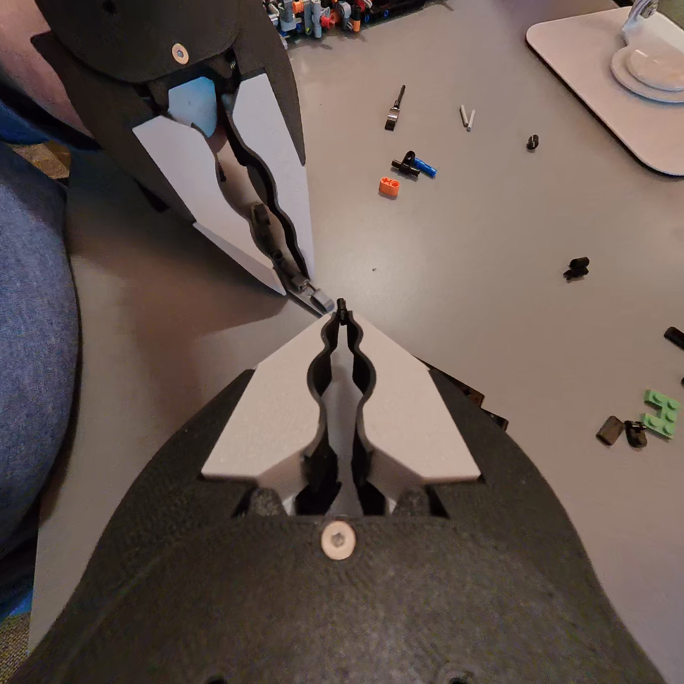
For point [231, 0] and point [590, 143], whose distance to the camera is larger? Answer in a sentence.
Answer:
It's point [590, 143].
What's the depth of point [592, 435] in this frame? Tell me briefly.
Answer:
Estimated at 6.5 inches.
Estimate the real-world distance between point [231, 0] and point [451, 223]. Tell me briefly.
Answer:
Estimated: 6.7 inches.
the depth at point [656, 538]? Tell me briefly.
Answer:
Roughly 5.8 inches.
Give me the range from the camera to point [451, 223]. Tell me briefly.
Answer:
Roughly 8.5 inches from the viewpoint.
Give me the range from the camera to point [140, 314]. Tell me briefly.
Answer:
7.3 inches.
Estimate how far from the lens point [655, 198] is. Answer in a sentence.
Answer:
That's 9.0 inches.
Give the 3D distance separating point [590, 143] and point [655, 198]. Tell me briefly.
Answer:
Approximately 2.8 inches.
